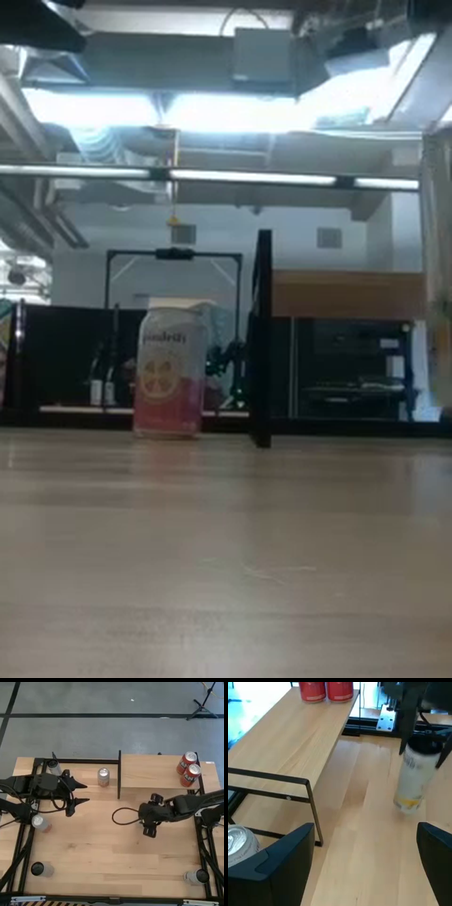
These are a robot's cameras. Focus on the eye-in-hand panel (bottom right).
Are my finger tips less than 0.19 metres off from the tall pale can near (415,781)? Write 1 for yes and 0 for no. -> 0
